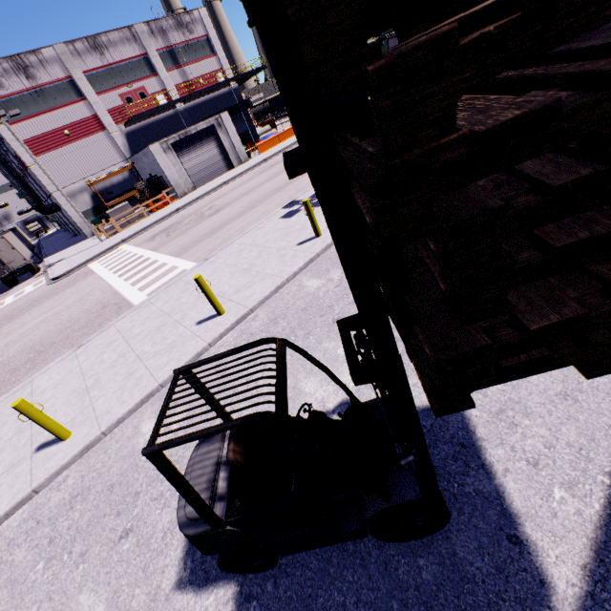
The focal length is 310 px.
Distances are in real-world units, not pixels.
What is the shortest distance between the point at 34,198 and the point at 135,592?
42.0 m

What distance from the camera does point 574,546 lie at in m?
2.61

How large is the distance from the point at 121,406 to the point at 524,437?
698 centimetres

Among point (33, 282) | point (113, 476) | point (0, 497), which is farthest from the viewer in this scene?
point (33, 282)

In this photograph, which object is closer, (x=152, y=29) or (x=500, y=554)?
(x=500, y=554)

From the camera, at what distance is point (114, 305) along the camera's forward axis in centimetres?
1264

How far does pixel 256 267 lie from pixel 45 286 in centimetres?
2049

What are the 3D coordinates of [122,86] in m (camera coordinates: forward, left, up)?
(31.33, 18.75, 22.47)

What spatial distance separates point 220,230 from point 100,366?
937 cm

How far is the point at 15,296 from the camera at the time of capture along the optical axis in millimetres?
22766

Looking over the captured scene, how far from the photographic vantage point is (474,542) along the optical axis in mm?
2854

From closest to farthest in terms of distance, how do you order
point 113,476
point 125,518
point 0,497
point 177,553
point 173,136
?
point 177,553
point 125,518
point 113,476
point 0,497
point 173,136

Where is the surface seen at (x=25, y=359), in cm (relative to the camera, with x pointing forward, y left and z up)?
(1150, 1055, -203)

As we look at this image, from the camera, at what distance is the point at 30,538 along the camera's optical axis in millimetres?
4781

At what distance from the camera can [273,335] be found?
21.7 ft

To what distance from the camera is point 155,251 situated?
17.4 m

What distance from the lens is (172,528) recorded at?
13.3 feet

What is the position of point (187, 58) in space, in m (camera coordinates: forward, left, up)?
(34.72, 13.40, 28.05)

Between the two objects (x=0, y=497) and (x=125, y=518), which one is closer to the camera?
(x=125, y=518)

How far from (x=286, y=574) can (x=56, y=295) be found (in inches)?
823

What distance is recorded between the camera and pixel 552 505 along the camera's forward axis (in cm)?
286

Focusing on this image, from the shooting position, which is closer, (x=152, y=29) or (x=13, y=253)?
(x=13, y=253)

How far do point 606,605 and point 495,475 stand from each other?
1054 millimetres
